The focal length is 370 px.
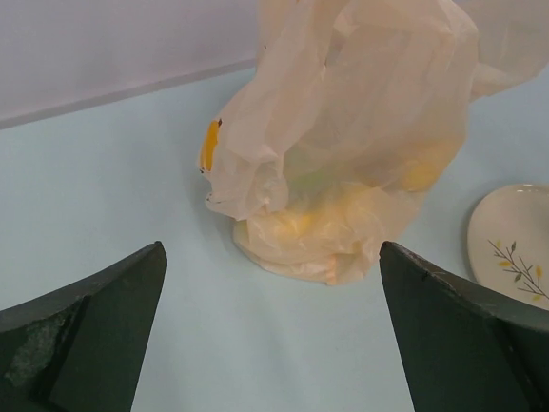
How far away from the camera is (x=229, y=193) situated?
0.290 metres

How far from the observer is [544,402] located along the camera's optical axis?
6.1 cm

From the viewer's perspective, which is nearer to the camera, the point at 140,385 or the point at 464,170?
the point at 140,385

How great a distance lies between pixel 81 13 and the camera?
0.421 m

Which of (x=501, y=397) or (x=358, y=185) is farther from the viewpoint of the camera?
(x=358, y=185)

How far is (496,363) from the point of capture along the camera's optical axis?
0.073 meters

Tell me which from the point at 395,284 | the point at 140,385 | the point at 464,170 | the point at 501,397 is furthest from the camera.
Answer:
the point at 464,170

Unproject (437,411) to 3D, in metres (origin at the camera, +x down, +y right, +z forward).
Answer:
(0.056, 0.044, 0.099)

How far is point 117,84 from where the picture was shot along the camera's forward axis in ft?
1.669

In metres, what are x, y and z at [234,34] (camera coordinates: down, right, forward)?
(-0.245, -0.057, 0.531)

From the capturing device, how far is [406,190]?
0.441m

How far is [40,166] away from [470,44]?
45.8 centimetres

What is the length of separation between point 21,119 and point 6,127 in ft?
0.065

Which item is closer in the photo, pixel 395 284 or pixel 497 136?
pixel 395 284

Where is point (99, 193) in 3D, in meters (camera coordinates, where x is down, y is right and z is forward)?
(-0.014, -0.200, 0.424)

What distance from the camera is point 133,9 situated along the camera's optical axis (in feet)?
1.451

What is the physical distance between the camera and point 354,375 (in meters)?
0.344

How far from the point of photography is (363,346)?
358 millimetres

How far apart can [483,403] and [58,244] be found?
0.413 metres

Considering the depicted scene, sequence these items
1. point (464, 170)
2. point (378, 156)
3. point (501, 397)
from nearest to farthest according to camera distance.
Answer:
point (501, 397) → point (378, 156) → point (464, 170)

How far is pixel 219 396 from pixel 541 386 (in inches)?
12.41

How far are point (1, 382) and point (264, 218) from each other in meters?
0.304

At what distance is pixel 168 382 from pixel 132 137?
29.4cm
